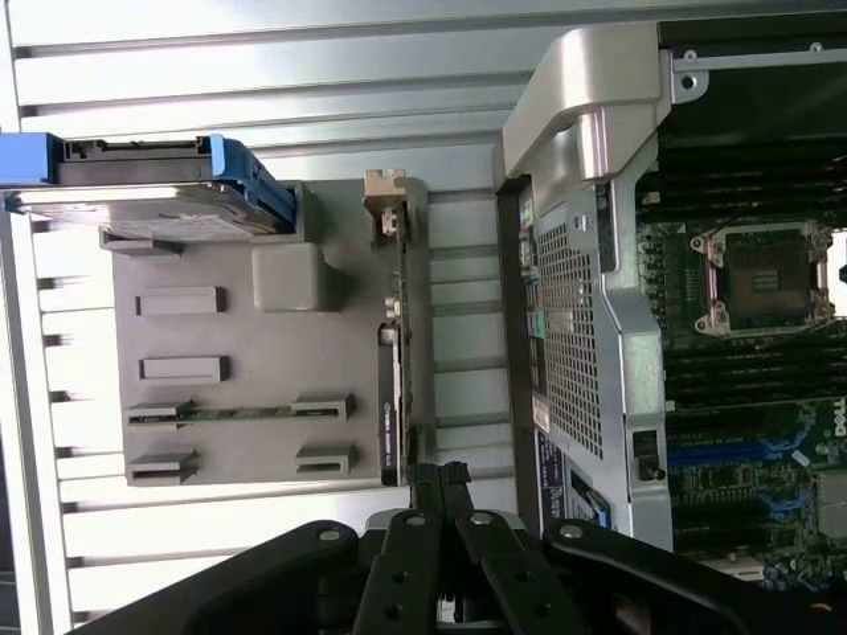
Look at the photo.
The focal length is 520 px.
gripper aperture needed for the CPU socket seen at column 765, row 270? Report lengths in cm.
8.2 cm
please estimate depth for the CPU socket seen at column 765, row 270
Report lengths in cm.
35.1 cm
